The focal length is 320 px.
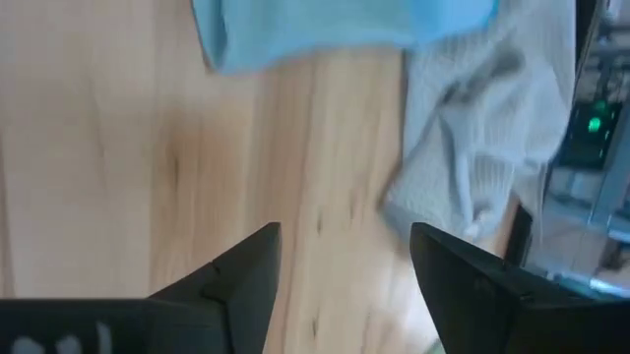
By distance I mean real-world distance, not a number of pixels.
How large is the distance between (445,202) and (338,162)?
0.11 m

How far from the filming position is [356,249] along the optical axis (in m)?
0.22

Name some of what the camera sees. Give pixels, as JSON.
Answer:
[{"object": "blue towel", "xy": [335, 24]}]

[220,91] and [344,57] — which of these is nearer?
[220,91]

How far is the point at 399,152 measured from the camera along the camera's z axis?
0.728 ft

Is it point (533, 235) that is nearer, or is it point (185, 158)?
point (185, 158)

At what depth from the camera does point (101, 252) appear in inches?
4.99

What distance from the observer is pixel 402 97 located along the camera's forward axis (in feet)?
0.69

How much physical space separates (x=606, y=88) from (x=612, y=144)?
0.46 metres

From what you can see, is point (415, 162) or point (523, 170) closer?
point (415, 162)

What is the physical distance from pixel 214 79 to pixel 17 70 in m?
0.06

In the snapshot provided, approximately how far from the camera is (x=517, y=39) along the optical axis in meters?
0.25

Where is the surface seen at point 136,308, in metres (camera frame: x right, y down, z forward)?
(-0.020, 0.014, 0.035)

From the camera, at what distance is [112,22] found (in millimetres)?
112

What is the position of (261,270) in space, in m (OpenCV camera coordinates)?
(-0.013, 0.023, 0.078)

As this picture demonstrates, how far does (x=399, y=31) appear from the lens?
0.577 ft

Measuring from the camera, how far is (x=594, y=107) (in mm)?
2113

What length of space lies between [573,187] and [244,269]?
316.3 cm
